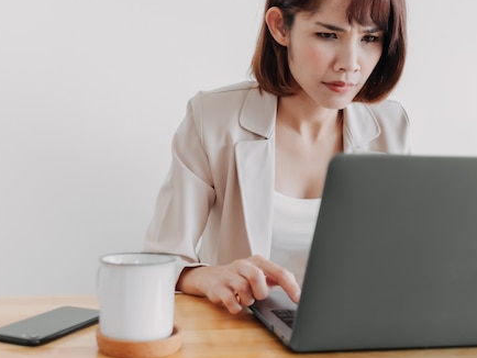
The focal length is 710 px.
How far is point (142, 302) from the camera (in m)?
0.861
